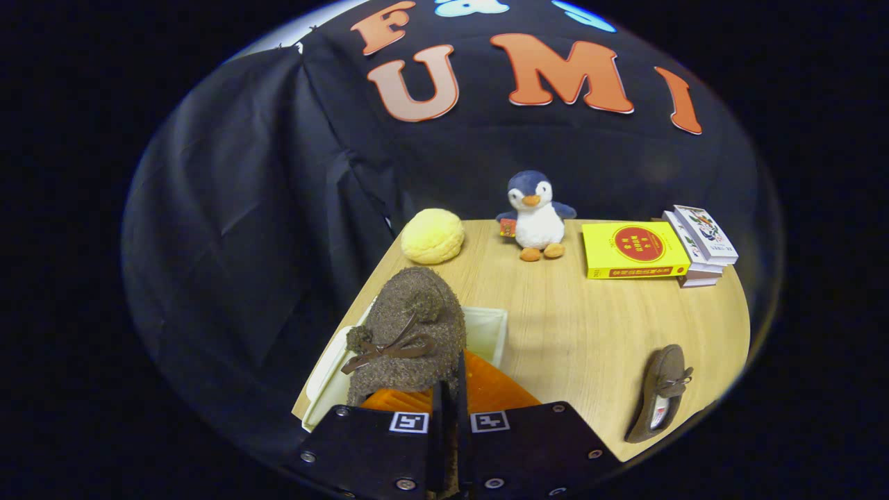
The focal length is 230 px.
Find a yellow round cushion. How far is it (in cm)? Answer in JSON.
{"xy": [432, 236], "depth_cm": 53.6}
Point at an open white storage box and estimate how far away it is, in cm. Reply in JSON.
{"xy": [486, 330], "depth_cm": 24.6}
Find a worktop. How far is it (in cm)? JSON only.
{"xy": [576, 333], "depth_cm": 35.5}
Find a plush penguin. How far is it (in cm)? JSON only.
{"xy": [535, 215], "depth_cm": 48.3}
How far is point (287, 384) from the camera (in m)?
0.521
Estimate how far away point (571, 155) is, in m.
0.532
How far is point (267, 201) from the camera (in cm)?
57.6
